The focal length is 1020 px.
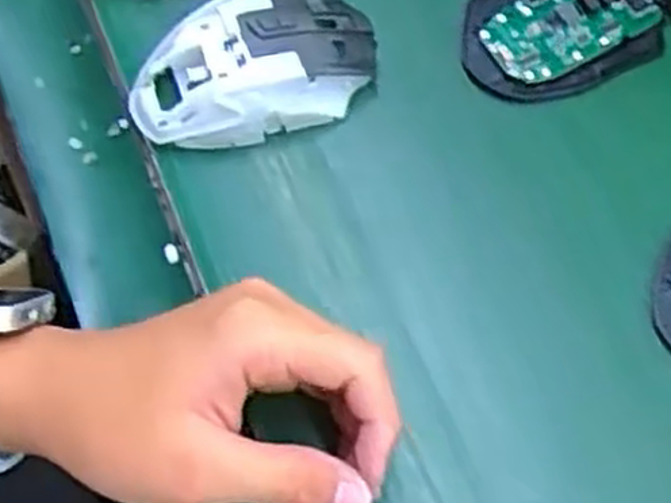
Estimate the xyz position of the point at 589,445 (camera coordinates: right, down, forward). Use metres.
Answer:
(0.103, 0.079, 0.416)

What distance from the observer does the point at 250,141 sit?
465mm

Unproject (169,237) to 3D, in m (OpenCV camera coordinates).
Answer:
(-0.072, -0.007, 0.450)

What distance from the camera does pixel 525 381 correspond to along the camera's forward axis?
1.410 ft

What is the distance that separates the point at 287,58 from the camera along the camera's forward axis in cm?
44.6

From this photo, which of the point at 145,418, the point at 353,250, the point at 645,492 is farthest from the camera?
the point at 353,250

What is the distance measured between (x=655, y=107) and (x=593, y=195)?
5.9cm

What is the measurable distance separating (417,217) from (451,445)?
0.103 metres

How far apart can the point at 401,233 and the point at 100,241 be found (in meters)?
0.132

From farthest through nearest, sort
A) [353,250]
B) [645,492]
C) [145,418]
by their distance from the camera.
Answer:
[353,250]
[645,492]
[145,418]

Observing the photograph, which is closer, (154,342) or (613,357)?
(154,342)

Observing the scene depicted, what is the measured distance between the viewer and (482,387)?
16.98 inches

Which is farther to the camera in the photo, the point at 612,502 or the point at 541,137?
the point at 541,137

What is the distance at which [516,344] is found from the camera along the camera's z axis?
1.428ft

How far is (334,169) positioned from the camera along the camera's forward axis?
471 millimetres

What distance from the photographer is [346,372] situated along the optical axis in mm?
347

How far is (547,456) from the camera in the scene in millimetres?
418

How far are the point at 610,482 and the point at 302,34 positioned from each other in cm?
23.2

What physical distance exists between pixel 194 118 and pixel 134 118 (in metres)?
0.032

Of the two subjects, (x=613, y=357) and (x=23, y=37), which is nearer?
(x=613, y=357)

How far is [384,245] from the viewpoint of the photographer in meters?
0.459

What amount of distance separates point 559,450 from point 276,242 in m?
0.150

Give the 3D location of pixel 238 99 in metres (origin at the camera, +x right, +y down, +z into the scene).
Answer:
(-0.043, -0.067, 0.448)
